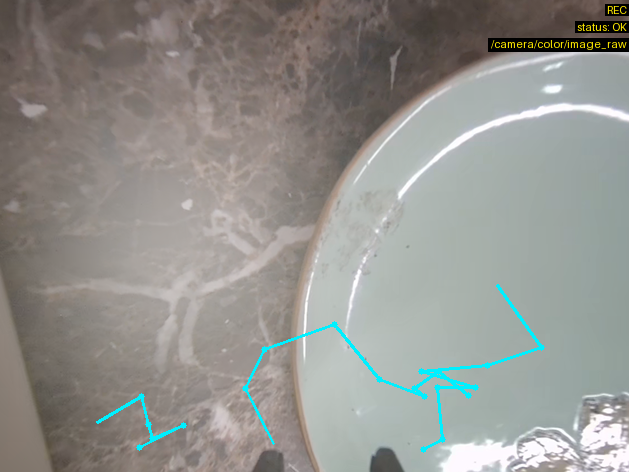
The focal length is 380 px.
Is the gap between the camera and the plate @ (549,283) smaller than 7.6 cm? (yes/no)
No.
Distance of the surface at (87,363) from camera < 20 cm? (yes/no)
Yes.
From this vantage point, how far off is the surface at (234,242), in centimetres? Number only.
14.4
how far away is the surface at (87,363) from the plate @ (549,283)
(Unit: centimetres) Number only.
17.1
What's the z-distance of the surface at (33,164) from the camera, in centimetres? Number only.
13.2
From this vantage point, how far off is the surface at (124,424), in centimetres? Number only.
13.1
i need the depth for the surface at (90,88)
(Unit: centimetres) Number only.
13.7
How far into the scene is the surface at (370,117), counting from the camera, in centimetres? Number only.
16.0
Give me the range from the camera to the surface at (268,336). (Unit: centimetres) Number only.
14.4
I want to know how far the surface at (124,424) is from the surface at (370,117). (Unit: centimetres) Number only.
14.4
